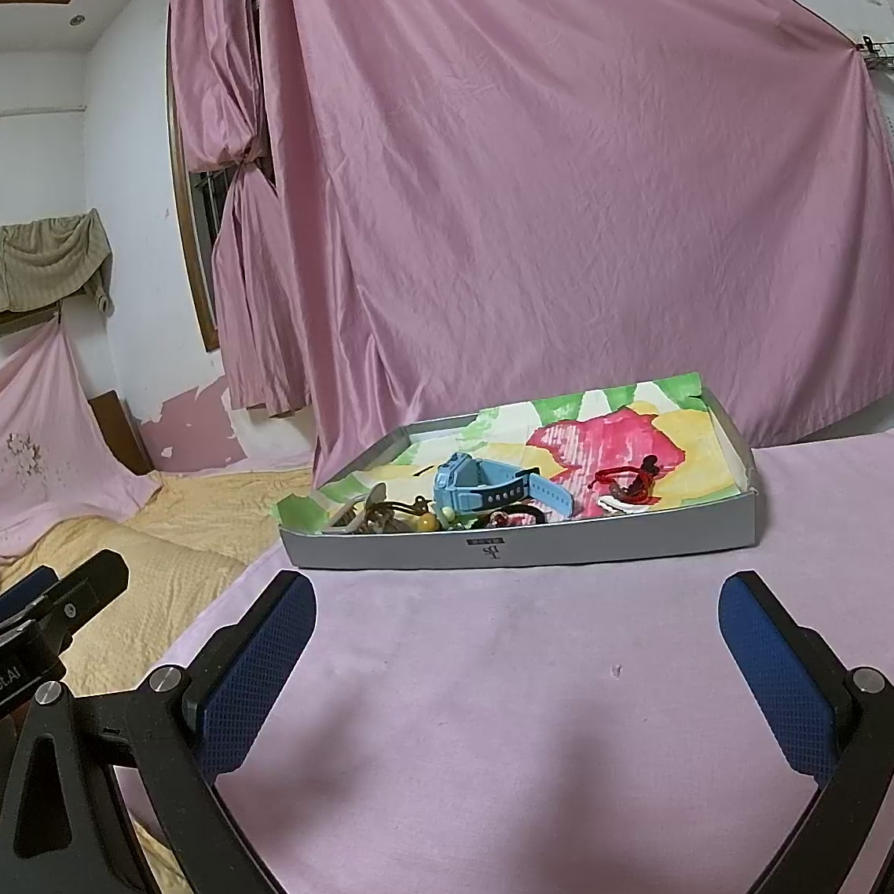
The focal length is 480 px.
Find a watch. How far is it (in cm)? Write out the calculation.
Position in the image: (467, 484)
Opposite edges: (434, 482), (561, 486)
Size in pixels = √((561 - 434)² + (486 - 482)²) = 127 px
Real size ≈ 9.5 cm
Distance = focal length · real size / size in pixels = 480 · 9.5 / 127 = 35.9 cm
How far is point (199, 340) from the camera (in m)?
1.66
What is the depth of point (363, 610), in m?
0.29
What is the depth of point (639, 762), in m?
0.15
